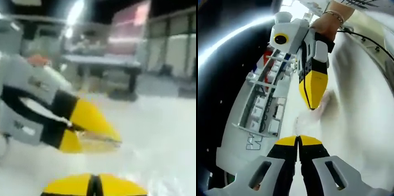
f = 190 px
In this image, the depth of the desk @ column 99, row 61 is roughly 64 centimeters.
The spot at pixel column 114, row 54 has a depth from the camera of 85 centimeters.
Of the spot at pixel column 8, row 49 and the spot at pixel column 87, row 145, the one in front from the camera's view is the spot at pixel column 87, row 145.
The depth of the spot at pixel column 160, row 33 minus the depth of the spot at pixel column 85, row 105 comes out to 440 centimeters.
